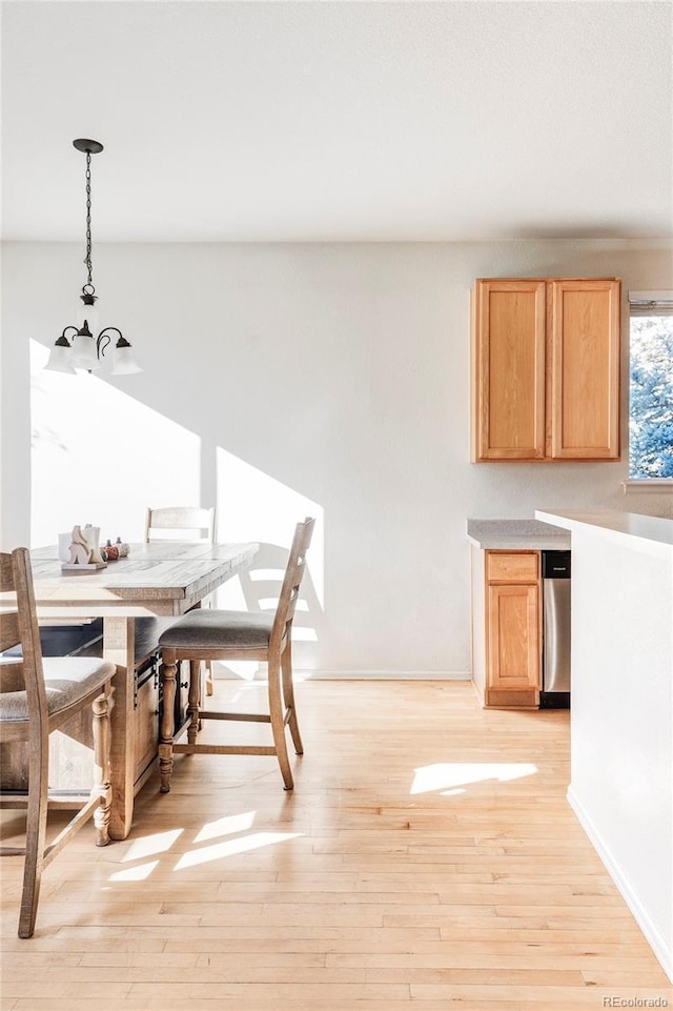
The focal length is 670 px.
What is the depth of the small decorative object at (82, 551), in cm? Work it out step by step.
Edges: (57, 548), (101, 548)
Actual size ≈ 16.3 cm
Apparent size = 101 - 57 = 44 px
Depth = focal length · actual size / apparent size = 670 · 16.3 / 44 = 248.2 cm
